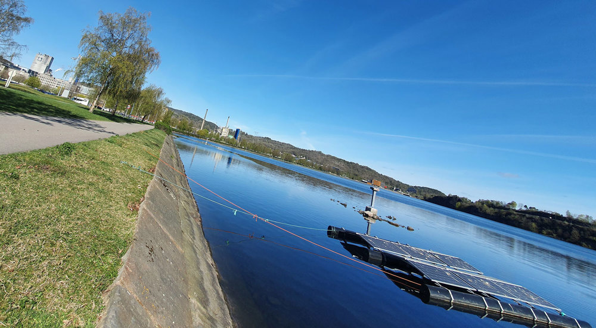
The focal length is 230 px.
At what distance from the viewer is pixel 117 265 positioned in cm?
406

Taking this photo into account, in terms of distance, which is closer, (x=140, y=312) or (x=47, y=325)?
(x=47, y=325)

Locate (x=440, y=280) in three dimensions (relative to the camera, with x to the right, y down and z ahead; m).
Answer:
(8.59, 7.04, 13.67)

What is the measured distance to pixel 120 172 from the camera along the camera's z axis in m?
8.82

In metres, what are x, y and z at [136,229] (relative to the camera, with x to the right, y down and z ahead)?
(-3.89, 1.59, 5.46)

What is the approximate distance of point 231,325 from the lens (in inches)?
257

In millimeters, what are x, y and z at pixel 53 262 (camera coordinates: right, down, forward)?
(-3771, 1511, 3488)

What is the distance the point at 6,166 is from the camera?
566 centimetres

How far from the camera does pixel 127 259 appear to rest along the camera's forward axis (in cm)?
430

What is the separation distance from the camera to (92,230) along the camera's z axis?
470 centimetres

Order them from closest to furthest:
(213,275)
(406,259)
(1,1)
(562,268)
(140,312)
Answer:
(140,312)
(213,275)
(406,259)
(1,1)
(562,268)

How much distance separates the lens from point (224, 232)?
1324 centimetres

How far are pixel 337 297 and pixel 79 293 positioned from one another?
9.83m

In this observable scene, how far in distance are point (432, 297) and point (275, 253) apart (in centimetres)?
918

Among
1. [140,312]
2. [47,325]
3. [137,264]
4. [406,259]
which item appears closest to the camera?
[47,325]

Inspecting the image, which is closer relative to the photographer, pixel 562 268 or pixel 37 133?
pixel 37 133

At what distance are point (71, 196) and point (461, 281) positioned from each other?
19966 millimetres

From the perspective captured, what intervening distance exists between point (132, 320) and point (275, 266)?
28.0 ft

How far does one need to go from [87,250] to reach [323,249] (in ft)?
46.8

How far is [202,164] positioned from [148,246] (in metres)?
34.3

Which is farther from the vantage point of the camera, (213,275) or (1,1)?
(1,1)

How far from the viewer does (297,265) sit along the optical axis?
12.4m

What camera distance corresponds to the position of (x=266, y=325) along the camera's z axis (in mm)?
7211
